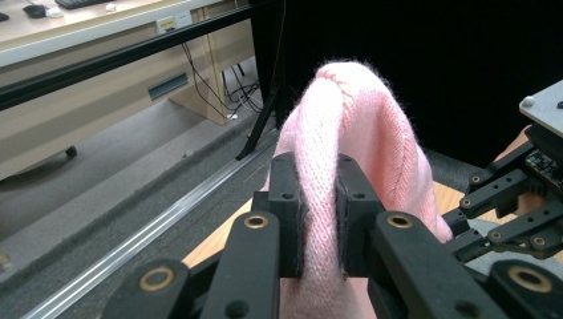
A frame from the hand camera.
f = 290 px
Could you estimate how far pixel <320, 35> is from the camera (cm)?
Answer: 143.1
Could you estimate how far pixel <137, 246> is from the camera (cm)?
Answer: 114.0
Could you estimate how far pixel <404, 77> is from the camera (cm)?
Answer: 130.8
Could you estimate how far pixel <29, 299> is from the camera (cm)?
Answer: 100.1
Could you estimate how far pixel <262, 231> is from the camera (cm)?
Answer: 6.7
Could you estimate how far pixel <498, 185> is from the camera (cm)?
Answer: 21.2
